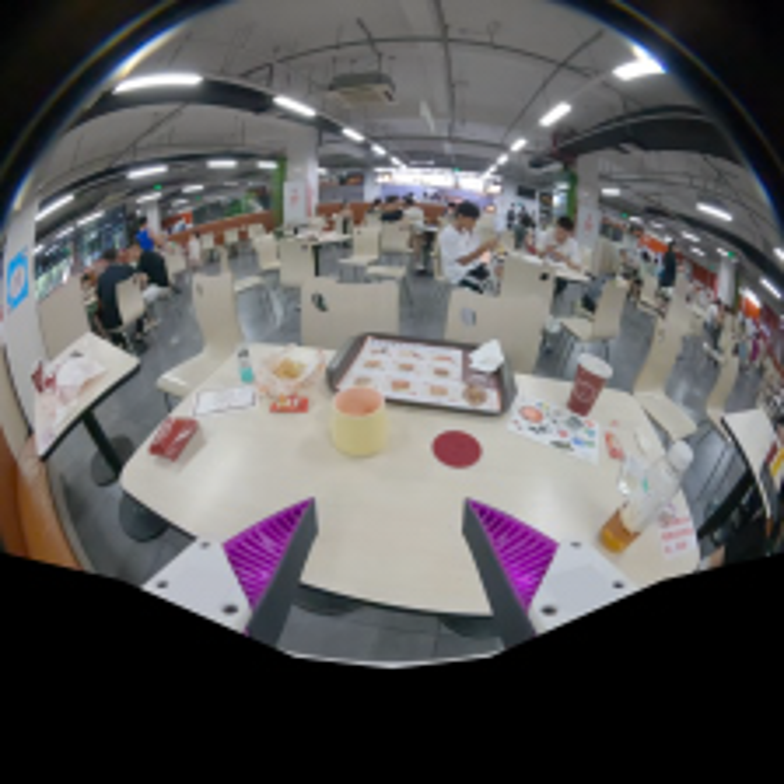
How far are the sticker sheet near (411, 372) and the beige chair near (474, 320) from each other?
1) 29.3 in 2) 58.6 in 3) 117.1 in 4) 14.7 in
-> 4) 14.7 in
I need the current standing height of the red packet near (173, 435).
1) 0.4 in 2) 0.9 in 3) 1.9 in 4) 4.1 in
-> 3) 1.9 in
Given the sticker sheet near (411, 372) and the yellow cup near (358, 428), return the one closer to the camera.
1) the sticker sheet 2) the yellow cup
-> 2) the yellow cup
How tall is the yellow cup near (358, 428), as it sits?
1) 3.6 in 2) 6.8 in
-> 1) 3.6 in
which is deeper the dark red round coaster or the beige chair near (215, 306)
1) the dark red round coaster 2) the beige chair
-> 2) the beige chair
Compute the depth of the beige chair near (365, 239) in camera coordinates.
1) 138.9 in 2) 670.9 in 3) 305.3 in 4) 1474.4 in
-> 1) 138.9 in
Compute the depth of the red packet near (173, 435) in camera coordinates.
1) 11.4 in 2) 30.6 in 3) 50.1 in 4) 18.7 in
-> 4) 18.7 in
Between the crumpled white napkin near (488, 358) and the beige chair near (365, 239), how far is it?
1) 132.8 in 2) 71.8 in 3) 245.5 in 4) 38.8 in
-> 1) 132.8 in
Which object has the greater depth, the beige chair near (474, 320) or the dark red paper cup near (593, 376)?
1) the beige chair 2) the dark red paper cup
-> 1) the beige chair
